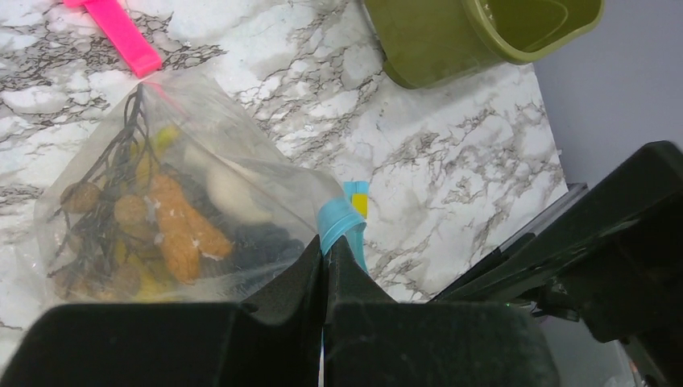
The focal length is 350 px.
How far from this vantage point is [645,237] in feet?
0.518

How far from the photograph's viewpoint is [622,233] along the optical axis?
0.158 m

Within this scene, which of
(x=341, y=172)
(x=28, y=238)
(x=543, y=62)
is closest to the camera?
(x=28, y=238)

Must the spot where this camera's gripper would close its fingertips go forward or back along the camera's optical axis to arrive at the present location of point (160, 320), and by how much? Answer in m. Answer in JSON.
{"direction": "back", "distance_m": 0.116}

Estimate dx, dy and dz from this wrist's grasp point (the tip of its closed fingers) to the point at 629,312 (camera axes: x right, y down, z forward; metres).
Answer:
(0.143, 0.036, 0.016)

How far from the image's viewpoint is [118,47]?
0.303 meters

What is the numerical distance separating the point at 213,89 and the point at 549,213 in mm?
609

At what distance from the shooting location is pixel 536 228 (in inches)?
24.39

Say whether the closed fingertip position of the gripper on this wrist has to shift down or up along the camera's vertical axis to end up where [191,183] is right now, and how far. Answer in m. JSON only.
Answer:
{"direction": "up", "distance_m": 0.031}

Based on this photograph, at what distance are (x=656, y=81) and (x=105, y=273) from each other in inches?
30.79

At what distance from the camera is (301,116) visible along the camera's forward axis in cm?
39.9

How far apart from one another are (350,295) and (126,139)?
30.0 centimetres

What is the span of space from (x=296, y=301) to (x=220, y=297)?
0.226m

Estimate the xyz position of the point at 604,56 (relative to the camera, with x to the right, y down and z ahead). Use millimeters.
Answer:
(443, -242, 588)

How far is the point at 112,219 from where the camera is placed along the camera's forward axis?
0.940ft

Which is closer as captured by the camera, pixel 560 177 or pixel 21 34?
pixel 21 34

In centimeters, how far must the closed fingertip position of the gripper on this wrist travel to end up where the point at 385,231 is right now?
30.8

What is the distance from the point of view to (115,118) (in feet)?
0.996

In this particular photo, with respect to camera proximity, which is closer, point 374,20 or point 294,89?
point 294,89

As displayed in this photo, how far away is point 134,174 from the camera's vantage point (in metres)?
0.294

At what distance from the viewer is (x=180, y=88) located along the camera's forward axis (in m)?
0.327

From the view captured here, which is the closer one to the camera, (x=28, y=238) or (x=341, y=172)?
(x=28, y=238)

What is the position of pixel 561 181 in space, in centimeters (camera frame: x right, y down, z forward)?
(42.2, -3.3, 67.3)

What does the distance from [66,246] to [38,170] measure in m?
0.065

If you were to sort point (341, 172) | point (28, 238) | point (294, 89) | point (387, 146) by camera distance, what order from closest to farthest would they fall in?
point (28, 238)
point (294, 89)
point (341, 172)
point (387, 146)

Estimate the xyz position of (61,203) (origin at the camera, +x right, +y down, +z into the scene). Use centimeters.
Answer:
(-23.1, 0.5, 28.1)

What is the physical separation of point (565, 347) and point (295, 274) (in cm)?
74.0
